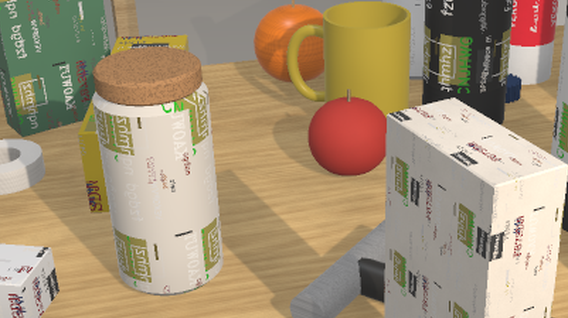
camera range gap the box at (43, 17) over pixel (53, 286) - 8.1 inches
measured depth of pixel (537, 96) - 36.0 inches
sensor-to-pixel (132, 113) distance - 22.8 inches
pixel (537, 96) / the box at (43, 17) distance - 18.2 inches
